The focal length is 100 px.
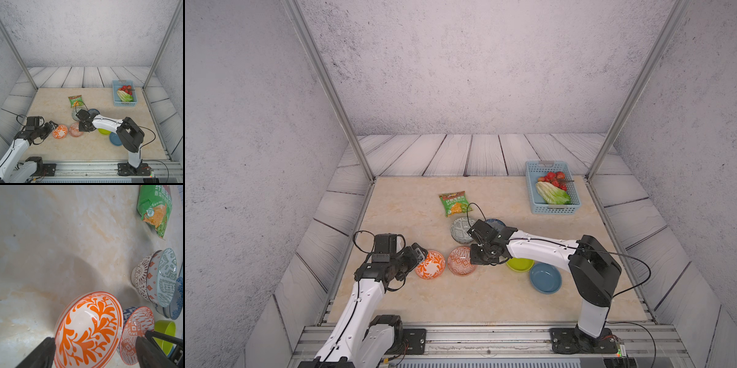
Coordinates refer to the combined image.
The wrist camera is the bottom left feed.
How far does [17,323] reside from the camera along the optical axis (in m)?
0.13

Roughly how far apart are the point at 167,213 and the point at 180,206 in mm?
247

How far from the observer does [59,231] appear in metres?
0.16

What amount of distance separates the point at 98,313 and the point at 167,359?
0.12m

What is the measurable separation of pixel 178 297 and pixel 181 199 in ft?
1.23

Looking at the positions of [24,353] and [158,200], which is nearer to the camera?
[24,353]

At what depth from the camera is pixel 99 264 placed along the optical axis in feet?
0.68

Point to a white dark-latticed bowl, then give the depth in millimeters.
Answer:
(140, 278), 215 millimeters

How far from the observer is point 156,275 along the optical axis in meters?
0.19

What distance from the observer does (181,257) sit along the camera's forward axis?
1.588 ft

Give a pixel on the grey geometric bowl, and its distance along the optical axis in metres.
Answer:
(167, 276), 0.263 metres

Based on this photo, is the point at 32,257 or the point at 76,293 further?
the point at 76,293

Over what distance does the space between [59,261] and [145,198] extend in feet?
0.79

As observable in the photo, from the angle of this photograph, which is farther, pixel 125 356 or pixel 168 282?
pixel 168 282

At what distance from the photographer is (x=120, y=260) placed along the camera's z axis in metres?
0.24

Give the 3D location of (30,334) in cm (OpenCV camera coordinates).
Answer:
(-8.7, 7.7, 14.3)

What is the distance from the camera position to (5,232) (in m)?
0.12

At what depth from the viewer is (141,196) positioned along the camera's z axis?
0.813 feet

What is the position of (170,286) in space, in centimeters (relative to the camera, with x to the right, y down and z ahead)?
(19.8, 2.3, 25.7)
